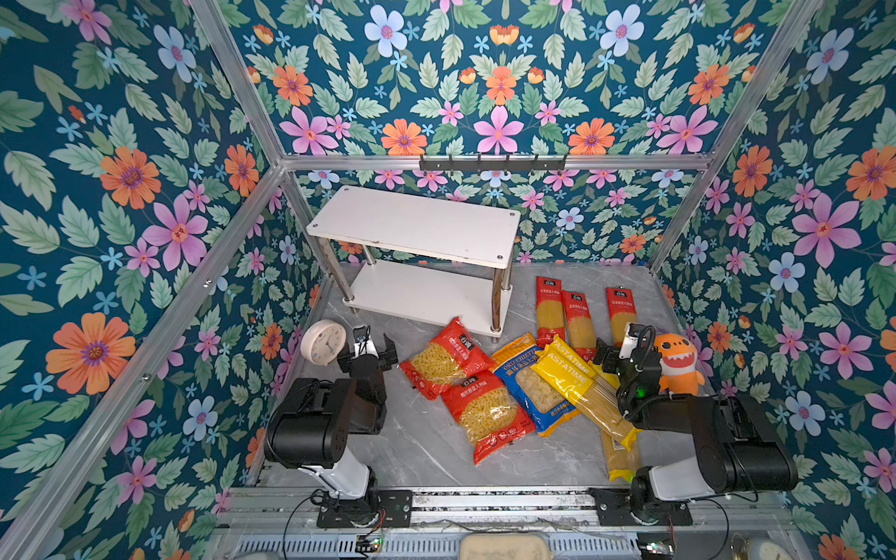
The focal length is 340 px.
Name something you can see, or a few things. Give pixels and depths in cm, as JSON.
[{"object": "beige box at bottom", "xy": [482, 545], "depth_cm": 67.8}, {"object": "black hook rail", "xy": [451, 164], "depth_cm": 93.9}]
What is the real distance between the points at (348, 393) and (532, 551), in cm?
48.8
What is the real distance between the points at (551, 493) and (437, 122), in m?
0.948
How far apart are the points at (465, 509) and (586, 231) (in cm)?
90.0
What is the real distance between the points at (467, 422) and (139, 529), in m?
0.619
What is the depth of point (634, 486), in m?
0.690
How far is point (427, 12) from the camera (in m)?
0.698
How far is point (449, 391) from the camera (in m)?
0.901
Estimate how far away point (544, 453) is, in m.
0.835
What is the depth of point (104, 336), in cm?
52.8
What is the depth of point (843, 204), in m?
0.629
